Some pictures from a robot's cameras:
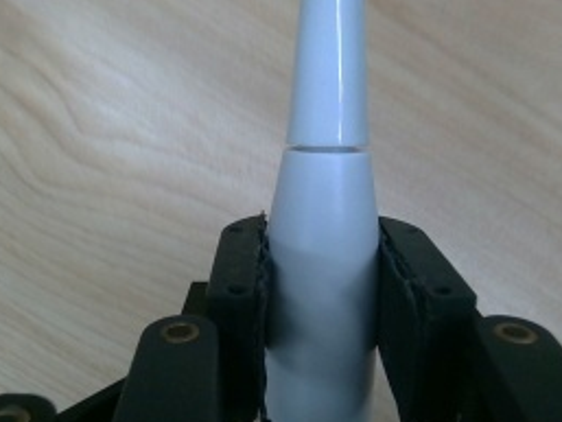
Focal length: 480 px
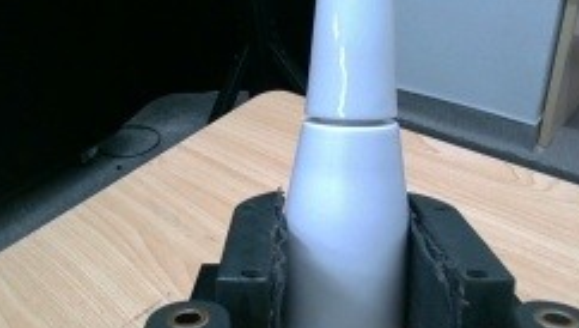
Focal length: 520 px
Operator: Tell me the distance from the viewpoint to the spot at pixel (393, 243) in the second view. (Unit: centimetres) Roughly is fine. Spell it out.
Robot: Nine centimetres.
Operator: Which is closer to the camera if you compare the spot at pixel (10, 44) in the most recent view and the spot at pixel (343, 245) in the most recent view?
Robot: The spot at pixel (343, 245) in the most recent view.
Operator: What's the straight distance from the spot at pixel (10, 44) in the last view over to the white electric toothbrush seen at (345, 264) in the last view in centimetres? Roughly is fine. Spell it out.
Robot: One hundred forty-two centimetres.
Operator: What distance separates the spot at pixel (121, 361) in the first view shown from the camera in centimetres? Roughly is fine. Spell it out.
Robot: Eighteen centimetres.
